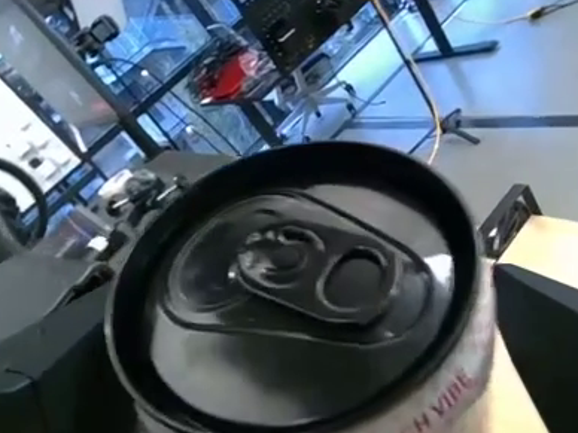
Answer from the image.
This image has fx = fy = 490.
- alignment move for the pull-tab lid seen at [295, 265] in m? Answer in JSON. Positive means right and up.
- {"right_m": -0.011, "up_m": 0.019}
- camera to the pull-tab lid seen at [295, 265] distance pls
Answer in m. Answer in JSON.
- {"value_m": 0.077}
